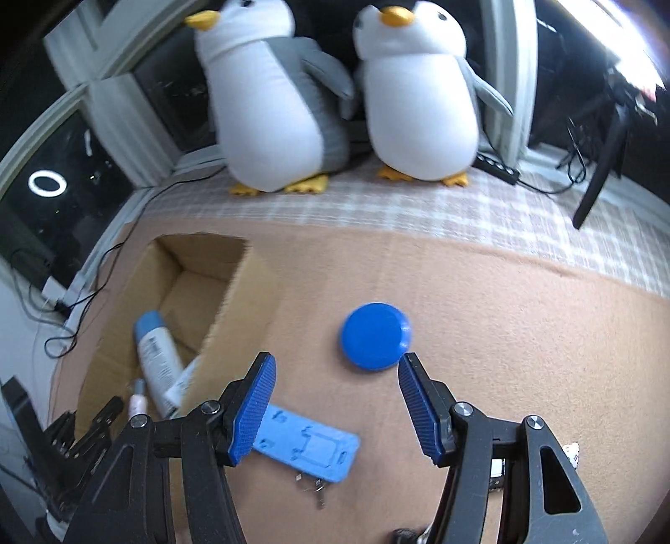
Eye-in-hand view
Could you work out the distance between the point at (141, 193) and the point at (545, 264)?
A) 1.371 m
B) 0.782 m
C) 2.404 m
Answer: B)
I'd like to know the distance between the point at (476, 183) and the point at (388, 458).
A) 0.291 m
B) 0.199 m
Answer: A)
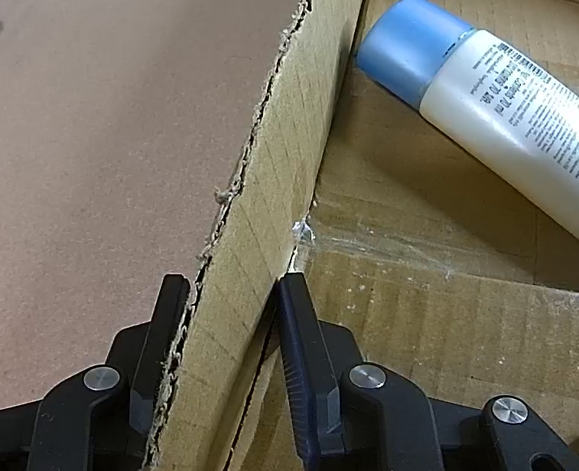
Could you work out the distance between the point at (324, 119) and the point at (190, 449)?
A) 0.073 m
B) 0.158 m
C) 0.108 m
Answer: C)
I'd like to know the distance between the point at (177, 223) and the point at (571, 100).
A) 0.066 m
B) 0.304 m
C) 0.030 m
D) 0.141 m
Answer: D)
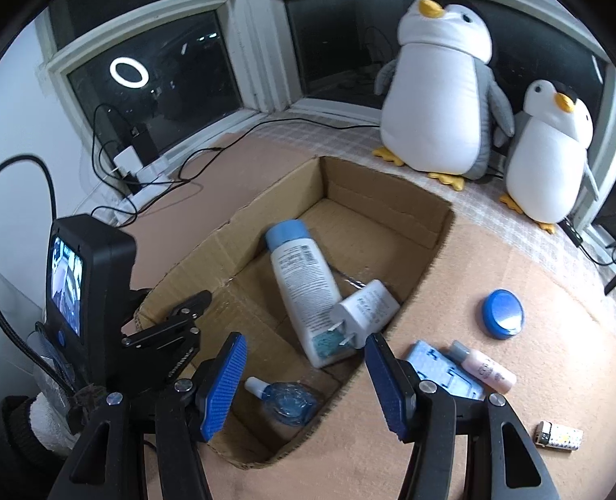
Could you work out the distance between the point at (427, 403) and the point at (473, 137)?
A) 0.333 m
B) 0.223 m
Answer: A)
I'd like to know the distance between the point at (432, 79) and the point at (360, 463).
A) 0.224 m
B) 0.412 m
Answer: B)
